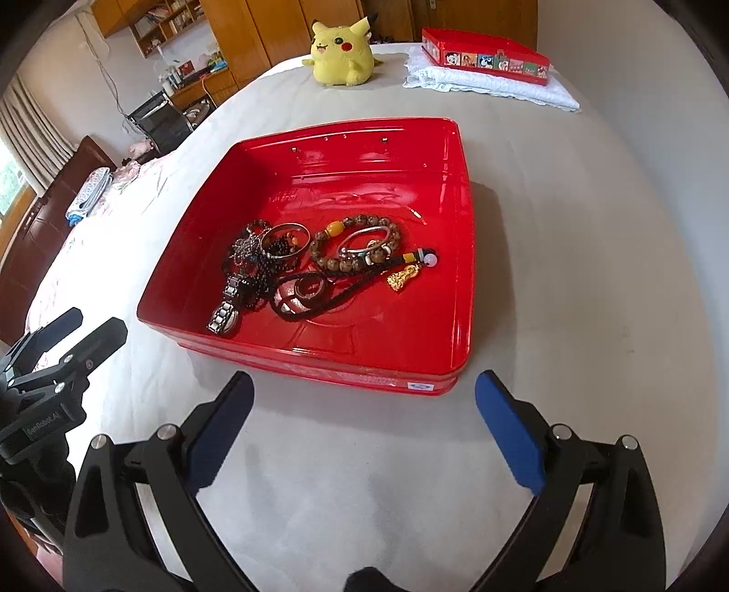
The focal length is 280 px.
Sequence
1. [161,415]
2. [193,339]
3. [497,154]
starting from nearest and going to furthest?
[193,339] < [161,415] < [497,154]

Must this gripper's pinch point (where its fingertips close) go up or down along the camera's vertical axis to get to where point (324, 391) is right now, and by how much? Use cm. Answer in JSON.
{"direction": "down", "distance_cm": 3.0}

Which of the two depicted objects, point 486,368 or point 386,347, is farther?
point 386,347

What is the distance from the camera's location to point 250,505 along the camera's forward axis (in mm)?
156

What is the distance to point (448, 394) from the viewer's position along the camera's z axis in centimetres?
17.5

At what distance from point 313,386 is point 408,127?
9.65 inches

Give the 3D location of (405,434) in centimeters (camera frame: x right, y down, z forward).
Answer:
(2.6, 8.9, 16.8)

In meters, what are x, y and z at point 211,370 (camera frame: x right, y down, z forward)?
(-0.135, 0.063, 0.214)

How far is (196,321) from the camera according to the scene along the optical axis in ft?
0.776

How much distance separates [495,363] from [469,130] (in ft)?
1.010

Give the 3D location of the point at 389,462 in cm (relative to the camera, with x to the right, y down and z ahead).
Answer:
(1.6, 10.7, 16.1)

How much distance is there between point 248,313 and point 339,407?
0.117m

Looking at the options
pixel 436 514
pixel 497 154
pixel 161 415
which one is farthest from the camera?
pixel 497 154

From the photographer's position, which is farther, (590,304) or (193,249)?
(193,249)

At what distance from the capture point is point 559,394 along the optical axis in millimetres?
157

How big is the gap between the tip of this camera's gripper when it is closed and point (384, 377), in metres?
0.018

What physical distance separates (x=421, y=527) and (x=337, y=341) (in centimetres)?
15.0

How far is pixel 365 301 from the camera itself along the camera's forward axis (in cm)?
21.9

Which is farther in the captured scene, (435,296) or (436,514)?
(435,296)

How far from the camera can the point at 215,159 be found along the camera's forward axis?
0.393m

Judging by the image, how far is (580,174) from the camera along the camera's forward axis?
0.251 m

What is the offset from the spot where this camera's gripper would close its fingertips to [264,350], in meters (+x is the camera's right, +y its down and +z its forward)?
(-0.055, -0.009, 0.011)

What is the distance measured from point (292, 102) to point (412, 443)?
0.593 meters

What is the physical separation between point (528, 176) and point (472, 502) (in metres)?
0.318

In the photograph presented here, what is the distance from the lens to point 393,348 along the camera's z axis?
198 millimetres

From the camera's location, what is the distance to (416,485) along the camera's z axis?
0.151m

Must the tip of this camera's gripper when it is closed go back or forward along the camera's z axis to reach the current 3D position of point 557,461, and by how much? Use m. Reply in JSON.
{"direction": "back", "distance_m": 0.075}
